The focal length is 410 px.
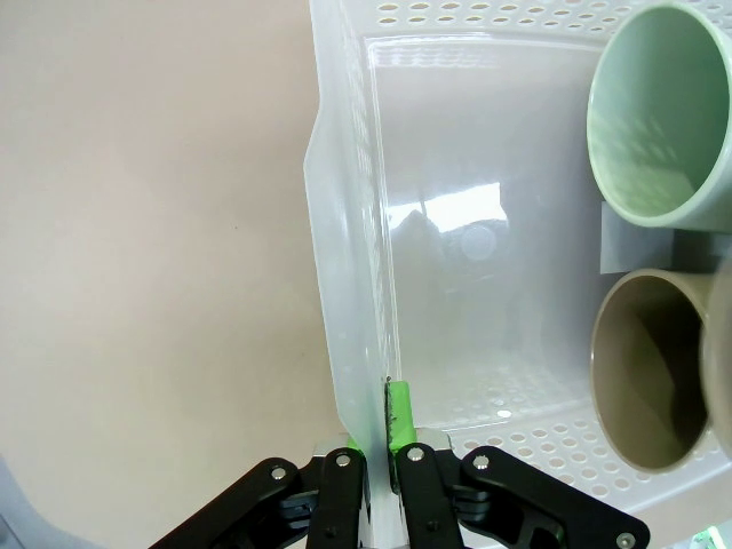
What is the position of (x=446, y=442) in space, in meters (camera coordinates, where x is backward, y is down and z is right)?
(-0.111, 0.046, 0.023)

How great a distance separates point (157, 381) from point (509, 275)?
8.86 inches

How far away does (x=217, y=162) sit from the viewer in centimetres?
20.2

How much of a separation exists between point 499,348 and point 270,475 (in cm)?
15.2

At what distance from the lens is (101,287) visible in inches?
9.11

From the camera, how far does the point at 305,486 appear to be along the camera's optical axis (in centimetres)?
9.5

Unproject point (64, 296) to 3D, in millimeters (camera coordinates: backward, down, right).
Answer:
(-238, 12, -212)

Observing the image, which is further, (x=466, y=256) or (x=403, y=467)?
(x=466, y=256)

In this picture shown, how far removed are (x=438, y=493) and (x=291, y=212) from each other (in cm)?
15.5

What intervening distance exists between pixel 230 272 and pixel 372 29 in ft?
0.47

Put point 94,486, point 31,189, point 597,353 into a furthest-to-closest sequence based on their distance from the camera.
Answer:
1. point 94,486
2. point 31,189
3. point 597,353

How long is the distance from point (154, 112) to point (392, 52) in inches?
5.23

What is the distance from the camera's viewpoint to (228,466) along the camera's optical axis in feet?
0.84

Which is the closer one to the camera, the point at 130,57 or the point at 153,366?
the point at 130,57

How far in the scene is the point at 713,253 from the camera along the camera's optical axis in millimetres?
177

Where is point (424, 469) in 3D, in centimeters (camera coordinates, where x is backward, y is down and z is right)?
(-9.5, 4.7, 1.5)

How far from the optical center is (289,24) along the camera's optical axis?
179mm

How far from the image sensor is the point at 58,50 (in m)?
0.19

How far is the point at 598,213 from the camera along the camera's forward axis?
189 mm

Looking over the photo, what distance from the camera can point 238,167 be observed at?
20.2cm

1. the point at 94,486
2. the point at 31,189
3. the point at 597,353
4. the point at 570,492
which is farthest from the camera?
the point at 94,486

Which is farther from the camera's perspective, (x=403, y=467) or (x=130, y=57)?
(x=130, y=57)

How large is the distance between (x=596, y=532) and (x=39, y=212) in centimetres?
33.5
